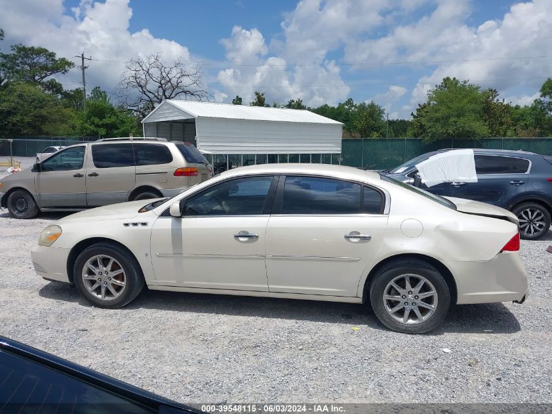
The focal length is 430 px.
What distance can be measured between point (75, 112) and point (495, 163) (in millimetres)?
62553

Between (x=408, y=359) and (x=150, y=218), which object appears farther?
(x=150, y=218)

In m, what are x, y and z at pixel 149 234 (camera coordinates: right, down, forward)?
(-1.31, 0.29, 4.46)

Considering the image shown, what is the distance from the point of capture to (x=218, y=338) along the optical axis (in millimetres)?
4000

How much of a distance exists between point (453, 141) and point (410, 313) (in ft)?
87.5

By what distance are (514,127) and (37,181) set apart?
50936 millimetres

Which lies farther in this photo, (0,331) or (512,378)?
(0,331)

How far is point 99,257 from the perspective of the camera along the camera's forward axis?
4.59 metres

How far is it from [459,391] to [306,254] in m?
1.69

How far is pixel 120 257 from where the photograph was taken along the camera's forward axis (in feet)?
14.8

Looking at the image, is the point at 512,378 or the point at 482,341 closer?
the point at 512,378

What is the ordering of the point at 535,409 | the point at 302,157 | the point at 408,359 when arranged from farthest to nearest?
the point at 302,157
the point at 408,359
the point at 535,409

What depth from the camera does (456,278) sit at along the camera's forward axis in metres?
3.94

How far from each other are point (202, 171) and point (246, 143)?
15188 millimetres

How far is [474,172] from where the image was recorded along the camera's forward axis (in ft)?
27.9

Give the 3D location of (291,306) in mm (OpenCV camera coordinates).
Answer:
(172, 1113, 4793)

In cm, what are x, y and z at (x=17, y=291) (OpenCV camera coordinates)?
(-313, 102, 520)

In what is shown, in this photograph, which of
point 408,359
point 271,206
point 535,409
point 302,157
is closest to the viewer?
point 535,409

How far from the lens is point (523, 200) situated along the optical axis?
8.10m

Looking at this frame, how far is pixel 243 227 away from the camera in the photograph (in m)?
4.25

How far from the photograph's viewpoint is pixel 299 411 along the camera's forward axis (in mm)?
2965

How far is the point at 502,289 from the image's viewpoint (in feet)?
13.0

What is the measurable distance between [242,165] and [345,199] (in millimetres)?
21085
